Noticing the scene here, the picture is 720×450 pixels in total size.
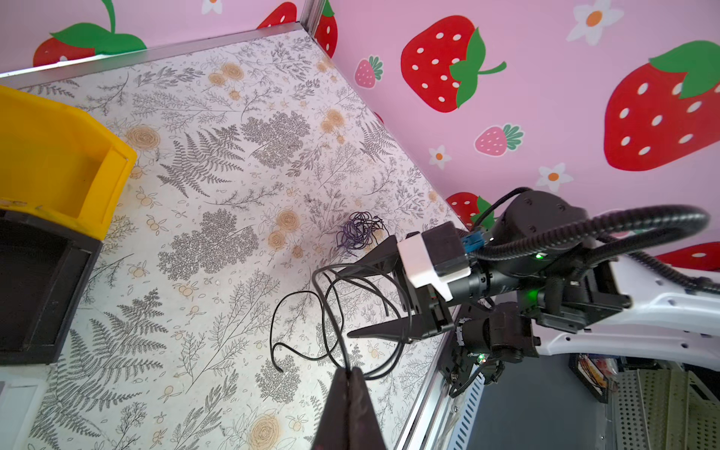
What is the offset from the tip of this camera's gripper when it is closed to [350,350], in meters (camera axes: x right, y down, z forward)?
(0.002, 0.126, 0.323)

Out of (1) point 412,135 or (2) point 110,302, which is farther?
(1) point 412,135

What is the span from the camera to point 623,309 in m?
0.251

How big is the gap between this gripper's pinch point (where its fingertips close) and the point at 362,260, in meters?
0.193

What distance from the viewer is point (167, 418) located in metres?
0.290

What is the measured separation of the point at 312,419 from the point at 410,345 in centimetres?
20.9

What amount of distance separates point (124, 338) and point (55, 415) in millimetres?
78

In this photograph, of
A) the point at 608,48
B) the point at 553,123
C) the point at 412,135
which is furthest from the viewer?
the point at 412,135

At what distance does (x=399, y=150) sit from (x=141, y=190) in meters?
0.540

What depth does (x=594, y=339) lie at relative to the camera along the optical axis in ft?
1.213

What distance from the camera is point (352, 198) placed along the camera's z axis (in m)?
0.526

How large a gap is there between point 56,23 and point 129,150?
0.198 m

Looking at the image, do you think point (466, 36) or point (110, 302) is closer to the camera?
point (110, 302)

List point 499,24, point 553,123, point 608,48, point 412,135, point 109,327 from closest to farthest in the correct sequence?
point 109,327, point 608,48, point 499,24, point 553,123, point 412,135

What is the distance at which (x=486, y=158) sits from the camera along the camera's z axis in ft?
1.996

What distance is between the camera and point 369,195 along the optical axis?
551 mm

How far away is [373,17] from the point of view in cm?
58.9

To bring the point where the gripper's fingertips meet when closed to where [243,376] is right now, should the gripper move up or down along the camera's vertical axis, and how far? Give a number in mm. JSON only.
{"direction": "down", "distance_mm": 125}

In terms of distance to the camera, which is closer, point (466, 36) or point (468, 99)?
point (466, 36)

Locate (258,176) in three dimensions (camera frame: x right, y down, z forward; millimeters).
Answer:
(-160, -98, 444)

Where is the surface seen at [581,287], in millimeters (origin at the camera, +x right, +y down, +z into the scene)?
(237, 49, 255)

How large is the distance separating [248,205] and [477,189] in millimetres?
571

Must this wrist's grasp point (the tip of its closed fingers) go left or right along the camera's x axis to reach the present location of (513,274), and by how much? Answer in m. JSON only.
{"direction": "right", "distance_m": 0.159}

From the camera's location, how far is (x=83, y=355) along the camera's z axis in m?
0.275

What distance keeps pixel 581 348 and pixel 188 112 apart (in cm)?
72.2

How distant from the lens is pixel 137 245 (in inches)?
13.01

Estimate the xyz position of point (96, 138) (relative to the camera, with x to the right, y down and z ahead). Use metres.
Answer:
(-0.306, -0.111, 0.304)
